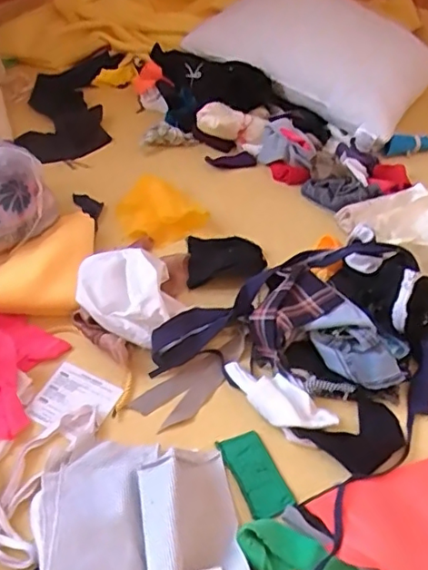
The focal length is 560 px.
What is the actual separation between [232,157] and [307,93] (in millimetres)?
223

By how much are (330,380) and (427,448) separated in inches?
5.46

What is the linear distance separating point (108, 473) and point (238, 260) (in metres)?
0.394

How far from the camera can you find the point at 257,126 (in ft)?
3.658

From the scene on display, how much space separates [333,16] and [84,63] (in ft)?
1.978

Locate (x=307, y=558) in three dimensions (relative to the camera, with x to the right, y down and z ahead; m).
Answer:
(0.099, 0.292, 0.598)

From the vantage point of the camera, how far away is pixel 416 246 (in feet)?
2.738

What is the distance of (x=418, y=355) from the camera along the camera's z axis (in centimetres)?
77.4

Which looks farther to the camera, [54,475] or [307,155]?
[307,155]

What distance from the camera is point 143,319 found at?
74.0 cm

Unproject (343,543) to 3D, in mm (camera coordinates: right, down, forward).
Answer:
(130, 262, 574)

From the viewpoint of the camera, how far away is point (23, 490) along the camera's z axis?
607mm

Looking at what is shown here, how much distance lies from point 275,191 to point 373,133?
0.226 metres

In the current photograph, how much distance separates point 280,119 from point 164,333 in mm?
573

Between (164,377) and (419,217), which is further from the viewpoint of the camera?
(419,217)

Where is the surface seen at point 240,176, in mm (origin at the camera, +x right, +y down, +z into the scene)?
(50, -215, 1131)

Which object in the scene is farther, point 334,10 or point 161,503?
point 334,10

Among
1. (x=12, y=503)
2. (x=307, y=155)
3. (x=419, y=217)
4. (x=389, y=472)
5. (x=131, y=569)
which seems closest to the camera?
(x=131, y=569)

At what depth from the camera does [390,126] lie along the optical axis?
113.0 centimetres

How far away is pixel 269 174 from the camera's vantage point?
1102 millimetres

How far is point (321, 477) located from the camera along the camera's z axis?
2.155 feet

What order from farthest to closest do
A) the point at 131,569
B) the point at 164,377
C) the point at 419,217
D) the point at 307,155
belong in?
the point at 307,155 > the point at 419,217 > the point at 164,377 > the point at 131,569

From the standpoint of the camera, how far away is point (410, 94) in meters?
1.187
